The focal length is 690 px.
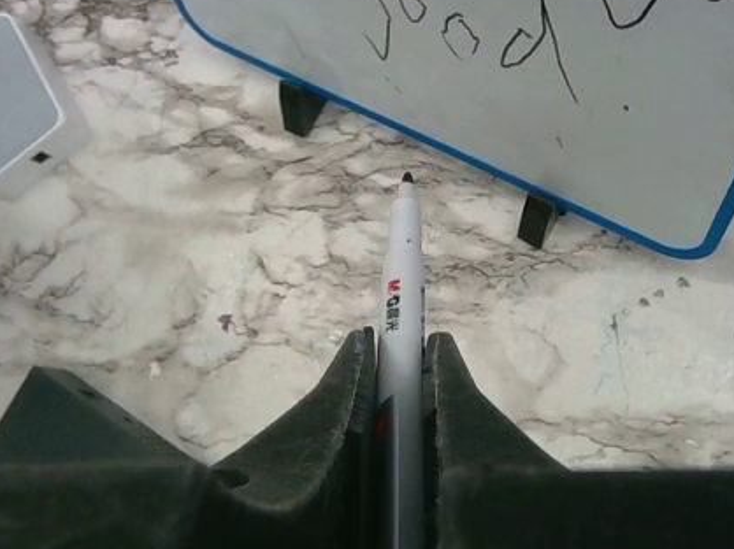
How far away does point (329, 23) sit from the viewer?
302mm

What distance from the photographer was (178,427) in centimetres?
35.8

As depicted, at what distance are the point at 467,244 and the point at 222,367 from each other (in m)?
0.139

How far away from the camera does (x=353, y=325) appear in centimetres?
34.0

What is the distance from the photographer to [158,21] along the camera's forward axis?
16.95 inches

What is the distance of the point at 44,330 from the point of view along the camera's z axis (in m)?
0.401

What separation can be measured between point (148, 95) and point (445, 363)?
1.147 feet

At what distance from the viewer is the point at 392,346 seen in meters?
0.140

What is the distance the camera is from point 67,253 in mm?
409

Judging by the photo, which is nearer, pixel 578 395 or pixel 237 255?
pixel 578 395

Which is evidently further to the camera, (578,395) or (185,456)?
(185,456)

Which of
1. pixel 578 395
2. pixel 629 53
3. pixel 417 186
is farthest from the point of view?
pixel 417 186

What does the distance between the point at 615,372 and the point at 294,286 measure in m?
0.162

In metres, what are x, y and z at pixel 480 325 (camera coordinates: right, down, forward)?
(0.053, 0.024, 0.320)

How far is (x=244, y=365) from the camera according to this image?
355 mm

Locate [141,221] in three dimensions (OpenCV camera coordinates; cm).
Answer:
(-12.5, -3.0, 39.7)

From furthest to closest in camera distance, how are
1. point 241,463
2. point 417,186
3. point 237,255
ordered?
point 237,255, point 417,186, point 241,463

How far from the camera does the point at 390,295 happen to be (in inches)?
6.11

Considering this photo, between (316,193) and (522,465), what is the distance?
29.7 cm

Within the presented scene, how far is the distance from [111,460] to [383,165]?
19.4 cm

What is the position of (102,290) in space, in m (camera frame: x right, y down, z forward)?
(-0.145, 0.009, 0.395)

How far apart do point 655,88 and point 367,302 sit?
6.84 inches

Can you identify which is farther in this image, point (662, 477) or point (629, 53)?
point (629, 53)
